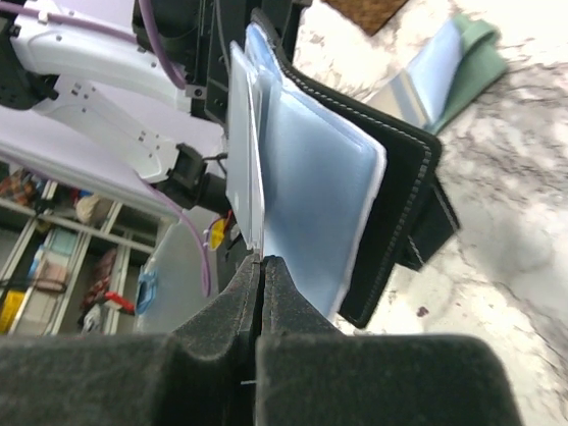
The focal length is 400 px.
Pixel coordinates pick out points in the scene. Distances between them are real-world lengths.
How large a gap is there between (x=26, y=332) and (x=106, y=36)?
7.248 ft

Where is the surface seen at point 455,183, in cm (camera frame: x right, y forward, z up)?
(13.3, 31.0, 2.3)

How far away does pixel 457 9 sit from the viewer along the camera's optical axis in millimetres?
379

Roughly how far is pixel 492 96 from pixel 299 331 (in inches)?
11.83

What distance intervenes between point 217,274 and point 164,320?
24.9 centimetres

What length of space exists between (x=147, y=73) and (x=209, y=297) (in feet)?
1.246

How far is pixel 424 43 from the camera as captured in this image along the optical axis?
405mm

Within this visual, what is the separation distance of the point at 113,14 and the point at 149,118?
0.218 meters

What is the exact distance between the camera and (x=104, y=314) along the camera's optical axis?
2447 mm

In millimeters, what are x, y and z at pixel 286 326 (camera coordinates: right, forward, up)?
(0, 82, -23)

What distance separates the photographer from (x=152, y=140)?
0.586 metres

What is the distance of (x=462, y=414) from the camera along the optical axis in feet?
0.096

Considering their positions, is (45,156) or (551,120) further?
(45,156)

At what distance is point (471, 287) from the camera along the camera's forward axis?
267 millimetres

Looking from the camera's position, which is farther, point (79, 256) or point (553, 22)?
point (79, 256)

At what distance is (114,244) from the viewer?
2.992m

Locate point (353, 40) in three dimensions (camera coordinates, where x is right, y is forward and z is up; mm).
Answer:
(95, 546, 237)

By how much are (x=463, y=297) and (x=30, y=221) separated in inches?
115.02

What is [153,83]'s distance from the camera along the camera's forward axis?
0.416 m

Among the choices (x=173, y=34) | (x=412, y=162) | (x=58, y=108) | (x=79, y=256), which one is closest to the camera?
(x=412, y=162)

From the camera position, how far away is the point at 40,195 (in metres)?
2.430

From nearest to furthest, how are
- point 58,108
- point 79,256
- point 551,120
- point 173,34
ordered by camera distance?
point 551,120
point 173,34
point 58,108
point 79,256
